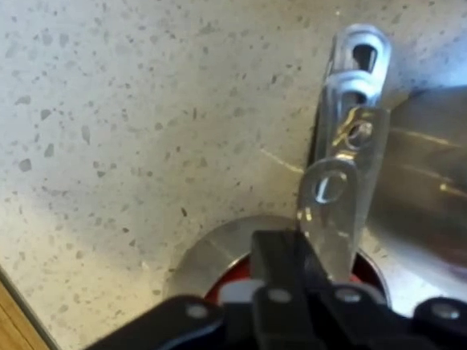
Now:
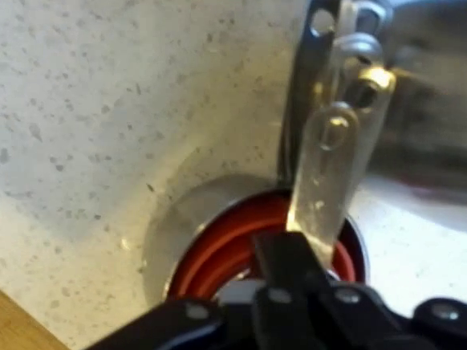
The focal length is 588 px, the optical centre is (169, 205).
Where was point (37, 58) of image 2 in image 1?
[105, 63]
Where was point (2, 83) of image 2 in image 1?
[66, 80]
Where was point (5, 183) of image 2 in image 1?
[43, 177]
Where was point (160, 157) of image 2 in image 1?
[201, 185]
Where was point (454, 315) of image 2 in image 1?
on the gripper
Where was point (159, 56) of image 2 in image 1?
[221, 86]
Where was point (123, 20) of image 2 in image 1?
[195, 45]
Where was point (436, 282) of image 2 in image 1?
out of view
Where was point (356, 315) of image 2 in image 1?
on the gripper
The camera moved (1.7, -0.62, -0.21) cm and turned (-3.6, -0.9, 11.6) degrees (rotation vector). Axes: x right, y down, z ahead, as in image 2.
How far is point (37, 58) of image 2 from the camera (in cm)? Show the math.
Same point in image 1: (105, 63)
Lens distortion: small
Without the rotation = (105, 63) rotated by (3.6, 0.9, -11.6) degrees = (82, 39)
Parallax in x = 82 − 37 = 45 px
Pixels from centre = 82 − 169 = -87 px
Depth = (focal length × move right − pixels from centre × move ahead) / parallax = (588 × 1.7 − (-87) × (-0.21)) / 45 = (999.6 − 18.27) / 45 = 981.33 / 45 = 21.8 cm
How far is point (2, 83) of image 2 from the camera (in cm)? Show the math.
Same point in image 1: (66, 80)
Lens distortion: small
Without the rotation = (66, 80) rotated by (3.6, 0.9, -11.6) degrees = (47, 64)
Parallax in x = 47 − 2 = 45 px
Pixels from centre = 47 − 169 = -122 px
Depth = (focal length × move right − pixels from centre × move ahead) / parallax = (588 × 1.7 − (-122) × (-0.21)) / 45 = (999.6 − 25.62) / 45 = 973.98 / 45 = 21.6 cm
